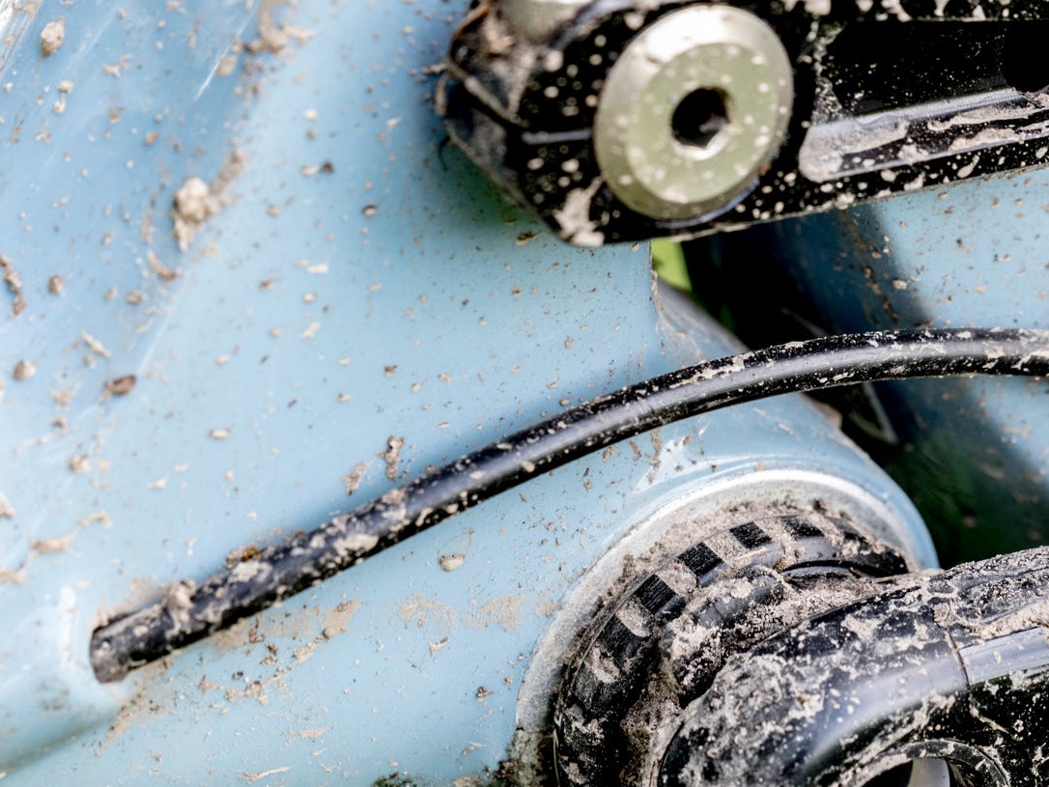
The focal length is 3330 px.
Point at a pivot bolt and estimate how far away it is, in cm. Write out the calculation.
Pixel: (692, 111)
Opposite edges: (630, 207), (754, 18)
Size in pixels = √((754 − 630)² + (207 − 18)²) = 226 px
Real size ≈ 2.5 cm
Depth = focal length × real size / size in pixels = 3330 × 2.5 / 226 = 36.8 cm
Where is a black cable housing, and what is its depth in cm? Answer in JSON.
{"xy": [580, 442], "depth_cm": 39.6}
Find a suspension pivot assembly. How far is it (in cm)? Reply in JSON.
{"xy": [792, 54], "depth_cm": 37.4}
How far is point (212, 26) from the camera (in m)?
0.38
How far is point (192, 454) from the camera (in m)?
0.39
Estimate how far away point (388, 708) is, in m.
0.41
